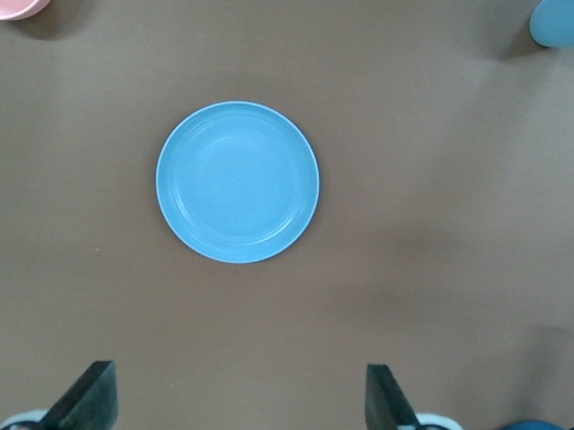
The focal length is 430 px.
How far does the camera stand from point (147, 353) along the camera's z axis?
58.7cm

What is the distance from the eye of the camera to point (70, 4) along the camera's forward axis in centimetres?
49.2

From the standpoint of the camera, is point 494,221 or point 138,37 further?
point 494,221

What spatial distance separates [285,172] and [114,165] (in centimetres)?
21.6

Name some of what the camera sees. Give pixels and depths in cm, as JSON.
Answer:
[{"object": "flat round mid-blue plate", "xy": [239, 182], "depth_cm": 53.6}]

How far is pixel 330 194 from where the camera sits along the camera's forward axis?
548mm

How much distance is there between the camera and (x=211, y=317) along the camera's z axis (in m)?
0.578

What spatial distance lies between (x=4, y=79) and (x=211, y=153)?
0.268 metres

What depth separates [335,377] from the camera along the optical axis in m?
0.603

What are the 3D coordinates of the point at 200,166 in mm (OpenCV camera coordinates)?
(-108, -60, 530)

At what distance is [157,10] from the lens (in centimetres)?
49.6

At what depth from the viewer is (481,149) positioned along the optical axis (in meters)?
0.541

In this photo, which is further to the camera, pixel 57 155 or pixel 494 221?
pixel 494 221

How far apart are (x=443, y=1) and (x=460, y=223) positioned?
271 millimetres

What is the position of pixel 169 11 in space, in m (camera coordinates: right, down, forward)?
(-0.138, -0.240, 0.497)

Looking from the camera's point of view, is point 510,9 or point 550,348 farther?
point 550,348

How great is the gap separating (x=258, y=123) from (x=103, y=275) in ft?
0.949

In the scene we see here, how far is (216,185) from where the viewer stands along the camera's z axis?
536 millimetres
